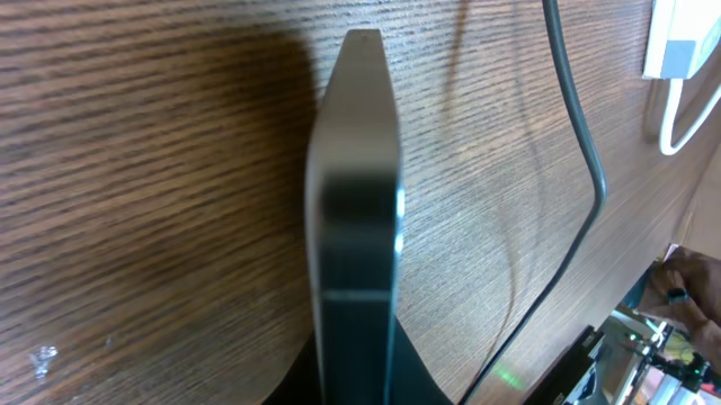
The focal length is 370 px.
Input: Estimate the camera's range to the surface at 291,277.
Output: 11.4 cm.
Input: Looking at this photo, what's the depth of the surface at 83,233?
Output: 7.4 cm.
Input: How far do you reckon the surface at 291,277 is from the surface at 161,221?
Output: 4.3 cm.
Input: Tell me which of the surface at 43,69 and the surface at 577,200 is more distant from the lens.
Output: The surface at 577,200.
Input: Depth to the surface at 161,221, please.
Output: 8.3 cm.
